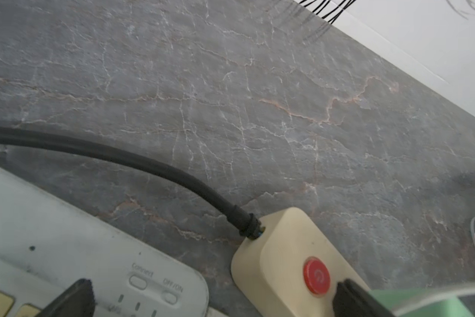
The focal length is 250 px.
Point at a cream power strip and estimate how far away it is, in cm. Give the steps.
Location: (289, 268)
Opposite edges: (259, 311), (334, 247)
Size in the image = sqrt((334 - 259)^2 + (311 - 247)^2) = 99 px
Real size: about 5.2 cm
Depth = focal length * real size / size in the image = 250 * 5.2 / 99 = 13.1 cm
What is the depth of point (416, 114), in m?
0.335
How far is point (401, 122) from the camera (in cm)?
30.7
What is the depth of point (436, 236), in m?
0.242
